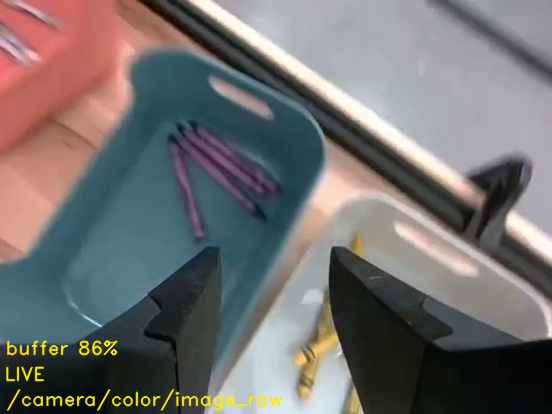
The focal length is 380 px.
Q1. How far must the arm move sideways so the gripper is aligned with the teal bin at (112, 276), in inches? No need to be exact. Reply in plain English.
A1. Seen from the wrist camera, the teal bin at (112, 276) is offset from the fingertips by 4 inches to the left.

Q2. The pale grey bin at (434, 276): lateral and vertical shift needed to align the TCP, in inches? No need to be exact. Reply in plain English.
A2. In the wrist camera view, aligning the jaws with the pale grey bin at (434, 276) takes a move of 5 inches to the right and 3 inches down.

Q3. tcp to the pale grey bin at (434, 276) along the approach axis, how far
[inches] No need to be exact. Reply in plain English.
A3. The fingertips would draw even with the pale grey bin at (434, 276) after a forward move of 5 inches.

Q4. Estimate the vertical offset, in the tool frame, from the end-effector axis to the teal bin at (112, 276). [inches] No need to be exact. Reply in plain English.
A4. The gripper-frame vertical offset from the gripper line to the teal bin at (112, 276) comes out to 4 inches down.

